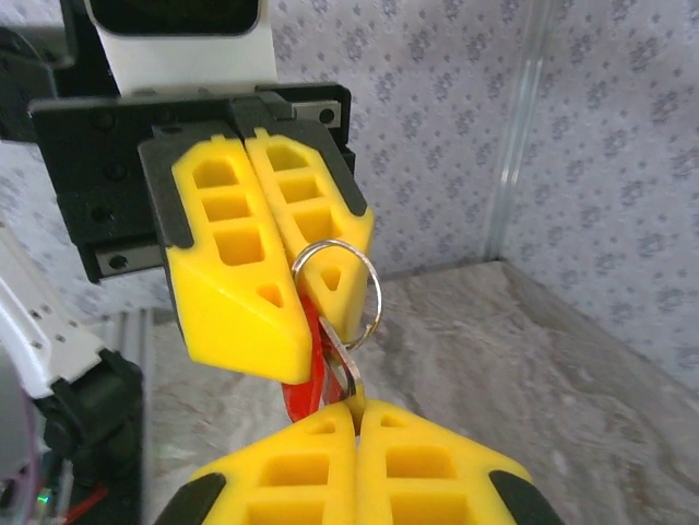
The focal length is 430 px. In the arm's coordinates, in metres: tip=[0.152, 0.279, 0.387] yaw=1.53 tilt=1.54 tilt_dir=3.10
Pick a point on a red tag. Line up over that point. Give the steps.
Red tag: pixel (301, 398)
Where the gripper would land: (355, 424)
Offset right in the image ≈ -0.013 m
Offset up in the image ≈ 0.010 m
Image right, in the arm's axes = (cos(yaw), sin(yaw)) = (cos(1.53), sin(1.53)) = (0.041, 0.999)
Image up, in the arm's axes = (-sin(yaw), cos(yaw)) = (-0.999, 0.041)
Move = offset right × image right + offset up × image up = -0.013 × (0.041, 0.999) + 0.010 × (-0.999, 0.041) = (-0.011, -0.013) m
New position = tip + move = (0.152, 0.279) + (-0.011, -0.013) = (0.141, 0.266) m
Distance to move = √((-0.011)² + (-0.013)²) = 0.017 m
Lined up to begin with (within 0.02 m)? 0.017 < 0.02, so yes
